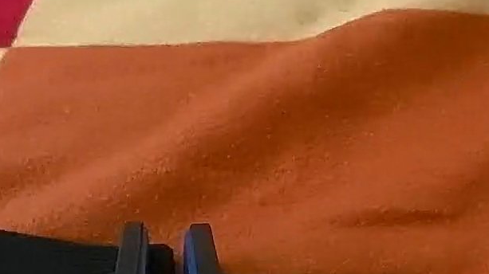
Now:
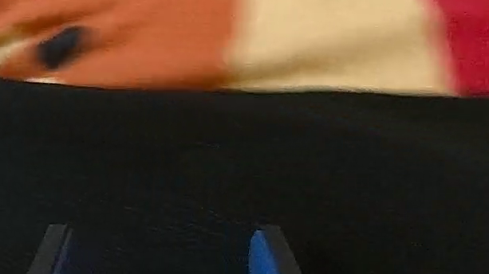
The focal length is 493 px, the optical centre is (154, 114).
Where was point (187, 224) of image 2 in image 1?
out of view
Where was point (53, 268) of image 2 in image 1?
on the gripper
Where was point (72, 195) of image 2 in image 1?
out of view
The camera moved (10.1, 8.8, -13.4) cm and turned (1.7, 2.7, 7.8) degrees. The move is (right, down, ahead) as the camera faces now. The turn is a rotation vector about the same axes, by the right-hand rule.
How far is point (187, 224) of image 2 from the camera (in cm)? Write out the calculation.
In image 1: out of view, so can't triangulate
Estimated depth: about 13.9 cm
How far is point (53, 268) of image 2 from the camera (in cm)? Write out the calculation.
In image 1: it moves with the camera, so can't triangulate
Estimated depth: about 9.7 cm
